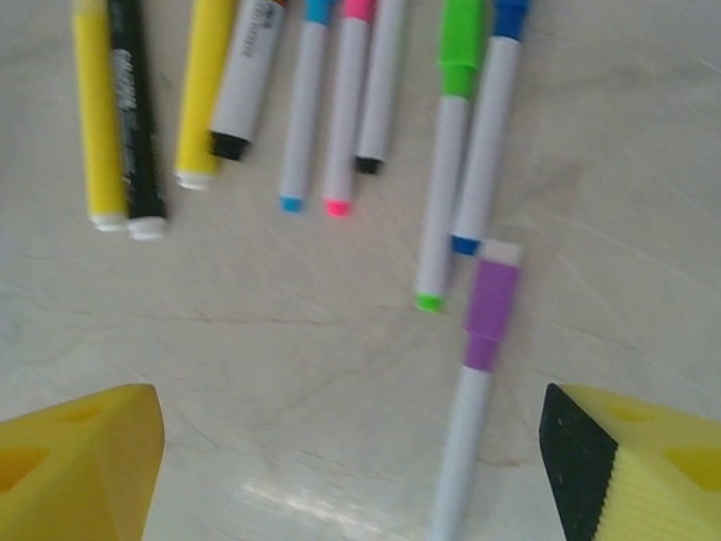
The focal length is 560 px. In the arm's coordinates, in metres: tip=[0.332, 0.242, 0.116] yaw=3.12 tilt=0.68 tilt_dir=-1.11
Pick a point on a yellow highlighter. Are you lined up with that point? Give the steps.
Yellow highlighter: at (94, 105)
Spot straight below the gripper: (459, 344)
Offset right in the image ≈ -0.152 m
Offset up in the image ≈ 0.100 m
Image right, in the arm's axes = (cos(yaw), sin(yaw)) = (cos(3.12), sin(3.12)) = (-1.000, 0.022)
Image up, in the arm's axes = (-sin(yaw), cos(yaw)) = (-0.022, -1.000)
Move = offset right × image right + offset up × image up = -0.152 × (-1.000, 0.022) + 0.100 × (-0.022, -1.000) = (0.150, -0.103) m
New position = tip + move = (0.332, 0.242) + (0.150, -0.103) = (0.482, 0.139) m
Length of the move = √(0.150² + (-0.103)²) = 0.182 m
Lined up (within 0.02 m)? 0.182 ≥ 0.02, so no
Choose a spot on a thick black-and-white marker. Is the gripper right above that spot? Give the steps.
Thick black-and-white marker: at (263, 19)
Spot straight below the gripper: (459, 344)
Offset right in the image ≈ -0.067 m
Offset up in the image ≈ 0.123 m
Image right, in the arm's axes = (cos(yaw), sin(yaw)) = (cos(3.12), sin(3.12)) = (-1.000, 0.022)
Image up, in the arm's axes = (-sin(yaw), cos(yaw)) = (-0.022, -1.000)
Move = offset right × image right + offset up × image up = -0.067 × (-1.000, 0.022) + 0.123 × (-0.022, -1.000) = (0.064, -0.124) m
New position = tip + move = (0.332, 0.242) + (0.064, -0.124) = (0.396, 0.118) m
Length of the move = √(0.064² + (-0.124)²) = 0.140 m
Lined up (within 0.02 m)? 0.140 ≥ 0.02, so no
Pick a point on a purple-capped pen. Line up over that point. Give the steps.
Purple-capped pen: at (479, 414)
Spot straight below the gripper: (459, 344)
Offset right in the image ≈ 0.006 m
Offset up in the image ≈ -0.022 m
Image right, in the arm's axes = (cos(yaw), sin(yaw)) = (cos(3.12), sin(3.12)) = (-1.000, 0.022)
Image up, in the arm's axes = (-sin(yaw), cos(yaw)) = (-0.022, -1.000)
Move = offset right × image right + offset up × image up = 0.006 × (-1.000, 0.022) + (-0.022) × (-0.022, -1.000) = (-0.006, 0.022) m
New position = tip + move = (0.332, 0.242) + (-0.006, 0.022) = (0.326, 0.264) m
Length of the move = √((-0.006)² + 0.022²) = 0.023 m
Already lined up (within 0.02 m)? 0.023 ≥ 0.02, so no
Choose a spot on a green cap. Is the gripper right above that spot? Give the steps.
Green cap: at (460, 40)
Spot straight below the gripper: (459, 344)
Offset right in the image ≈ 0.007 m
Offset up in the image ≈ 0.102 m
Image right, in the arm's axes = (cos(yaw), sin(yaw)) = (cos(3.12), sin(3.12)) = (-1.000, 0.022)
Image up, in the arm's axes = (-sin(yaw), cos(yaw)) = (-0.022, -1.000)
Move = offset right × image right + offset up × image up = 0.007 × (-1.000, 0.022) + 0.102 × (-0.022, -1.000) = (-0.009, -0.102) m
New position = tip + move = (0.332, 0.242) + (-0.009, -0.102) = (0.323, 0.140) m
Length of the move = √((-0.009)² + (-0.102)²) = 0.102 m
Lined up (within 0.02 m)? 0.102 ≥ 0.02, so no
